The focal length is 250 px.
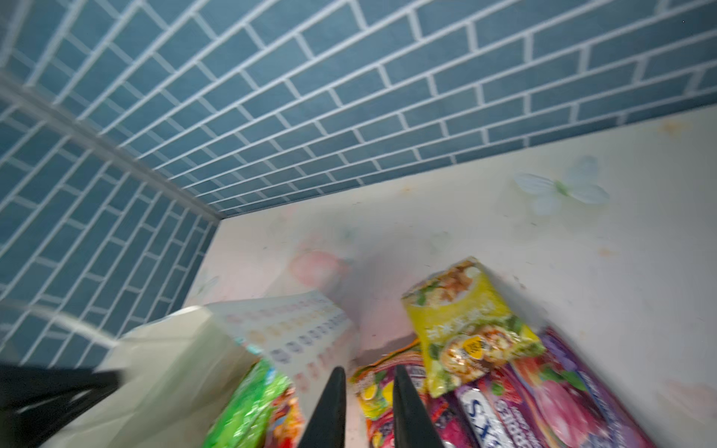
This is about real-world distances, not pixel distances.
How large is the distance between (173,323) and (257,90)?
39.2 cm

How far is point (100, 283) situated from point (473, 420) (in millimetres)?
843

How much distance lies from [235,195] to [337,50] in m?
0.550

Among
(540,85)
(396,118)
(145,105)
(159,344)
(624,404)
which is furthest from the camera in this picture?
(145,105)

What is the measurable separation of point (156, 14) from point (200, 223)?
0.594 m

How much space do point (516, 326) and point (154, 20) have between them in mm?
633

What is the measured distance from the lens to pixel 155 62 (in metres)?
0.434

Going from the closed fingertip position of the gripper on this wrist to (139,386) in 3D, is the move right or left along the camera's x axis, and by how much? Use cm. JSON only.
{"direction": "left", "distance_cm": 19.2}

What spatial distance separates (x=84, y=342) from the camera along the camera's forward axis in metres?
0.583

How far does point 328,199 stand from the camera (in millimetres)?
627

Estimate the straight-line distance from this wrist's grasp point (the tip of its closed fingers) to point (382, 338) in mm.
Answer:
327

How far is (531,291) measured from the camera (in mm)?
337

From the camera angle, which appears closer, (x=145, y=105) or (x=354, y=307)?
(x=354, y=307)

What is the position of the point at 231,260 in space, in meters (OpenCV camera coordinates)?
(-0.375, 0.069, 0.709)

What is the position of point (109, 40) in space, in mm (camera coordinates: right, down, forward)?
(-416, -298, 412)

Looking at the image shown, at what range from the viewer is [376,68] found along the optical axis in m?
0.381

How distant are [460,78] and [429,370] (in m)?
0.383

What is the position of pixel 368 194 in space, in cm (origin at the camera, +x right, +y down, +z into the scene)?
(0.9, -8.5, 56.9)

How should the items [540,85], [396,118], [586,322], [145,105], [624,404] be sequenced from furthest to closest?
[145,105] → [396,118] → [540,85] → [586,322] → [624,404]

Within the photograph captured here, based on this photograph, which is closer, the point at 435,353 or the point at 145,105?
the point at 435,353

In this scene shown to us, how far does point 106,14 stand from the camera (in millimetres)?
380

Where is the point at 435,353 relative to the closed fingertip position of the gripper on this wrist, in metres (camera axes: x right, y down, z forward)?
(0.088, 0.085, 0.214)

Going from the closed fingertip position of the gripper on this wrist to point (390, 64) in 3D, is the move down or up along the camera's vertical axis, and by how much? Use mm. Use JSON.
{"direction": "up", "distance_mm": 287}

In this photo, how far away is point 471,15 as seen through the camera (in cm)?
31.0

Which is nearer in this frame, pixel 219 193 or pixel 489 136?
pixel 489 136

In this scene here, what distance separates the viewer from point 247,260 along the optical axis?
26.36 inches

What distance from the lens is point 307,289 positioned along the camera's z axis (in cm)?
52.5
